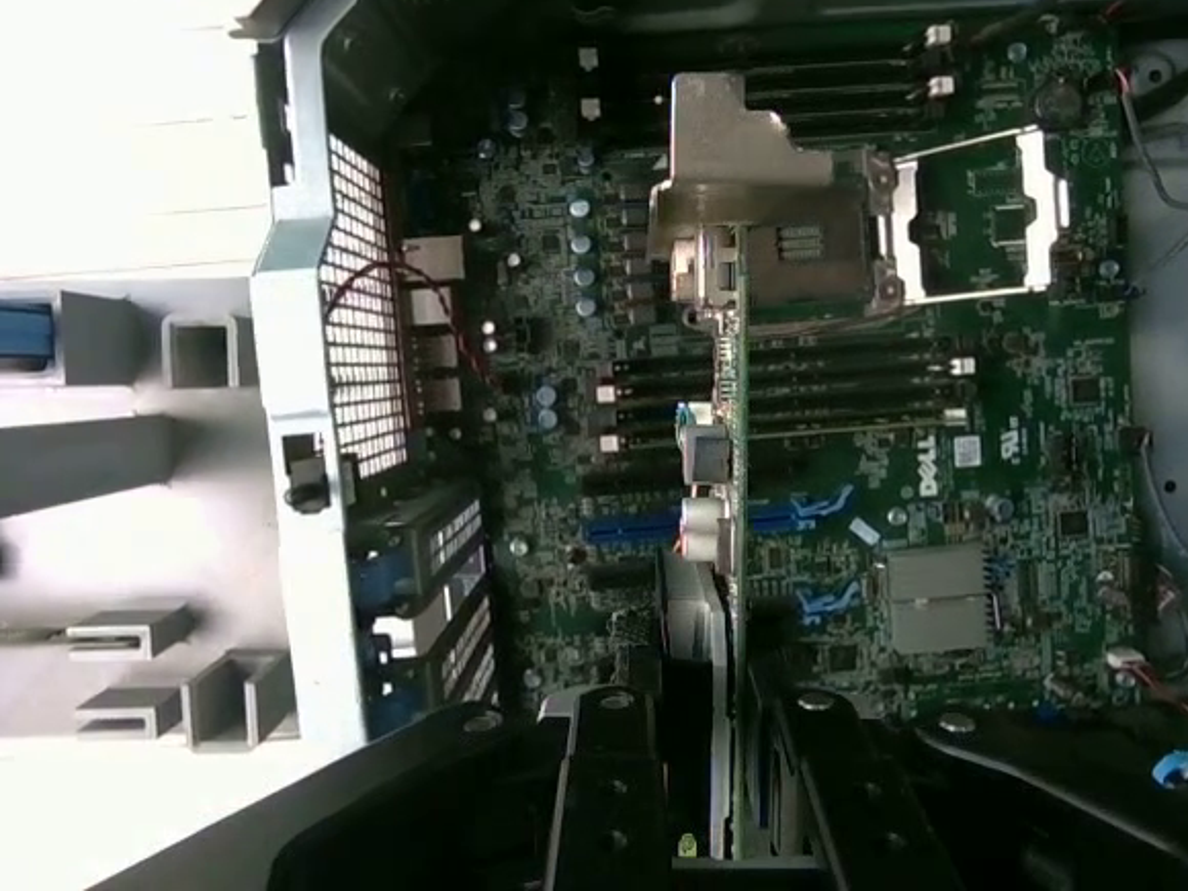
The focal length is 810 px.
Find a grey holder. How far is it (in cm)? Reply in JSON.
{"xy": [123, 463], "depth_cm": 32.6}
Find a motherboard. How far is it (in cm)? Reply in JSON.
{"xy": [984, 422], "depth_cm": 35.0}
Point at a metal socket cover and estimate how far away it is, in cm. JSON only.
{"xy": [1039, 211], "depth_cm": 29.6}
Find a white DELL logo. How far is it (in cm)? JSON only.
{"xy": [928, 468], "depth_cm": 35.0}
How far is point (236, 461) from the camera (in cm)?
36.0
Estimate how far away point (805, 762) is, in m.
0.093
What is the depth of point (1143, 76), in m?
0.357
